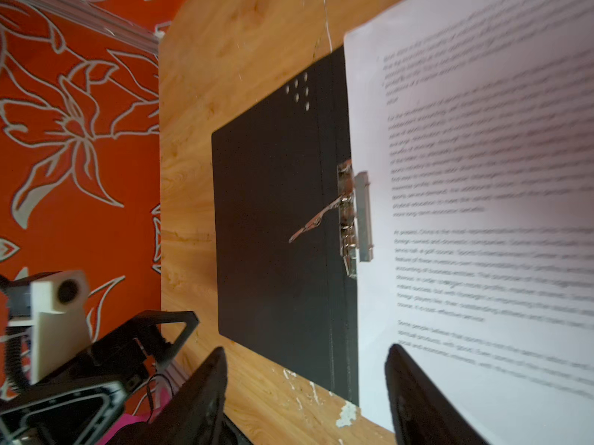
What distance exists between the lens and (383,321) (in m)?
0.201

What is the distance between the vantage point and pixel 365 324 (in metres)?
0.213

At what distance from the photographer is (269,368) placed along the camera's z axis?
320mm

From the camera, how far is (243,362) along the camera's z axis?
1.198ft

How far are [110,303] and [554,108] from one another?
31.32 inches

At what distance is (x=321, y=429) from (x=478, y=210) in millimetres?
244

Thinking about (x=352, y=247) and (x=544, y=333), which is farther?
(x=352, y=247)

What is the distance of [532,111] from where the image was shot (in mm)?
133

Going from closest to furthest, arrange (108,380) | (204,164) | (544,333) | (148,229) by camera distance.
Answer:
(544,333), (108,380), (204,164), (148,229)

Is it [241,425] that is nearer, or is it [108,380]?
[108,380]

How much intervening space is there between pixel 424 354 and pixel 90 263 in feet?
2.286

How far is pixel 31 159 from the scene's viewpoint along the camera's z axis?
0.532m

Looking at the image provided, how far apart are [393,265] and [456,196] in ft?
0.215

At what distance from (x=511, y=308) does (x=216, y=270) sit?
0.381 meters

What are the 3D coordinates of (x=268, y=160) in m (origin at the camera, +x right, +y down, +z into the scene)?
(-0.035, -0.072, 0.311)

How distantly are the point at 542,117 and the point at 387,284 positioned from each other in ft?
0.448

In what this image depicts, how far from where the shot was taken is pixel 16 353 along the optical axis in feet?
0.751

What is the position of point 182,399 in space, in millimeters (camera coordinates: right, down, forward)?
(-31, 45, 71)

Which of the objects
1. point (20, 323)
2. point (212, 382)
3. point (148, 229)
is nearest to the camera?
point (212, 382)

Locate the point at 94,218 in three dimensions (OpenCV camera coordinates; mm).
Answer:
(-463, -8, 598)

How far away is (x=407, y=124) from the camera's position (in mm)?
184

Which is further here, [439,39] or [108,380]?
[108,380]

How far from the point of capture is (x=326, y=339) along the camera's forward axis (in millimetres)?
247
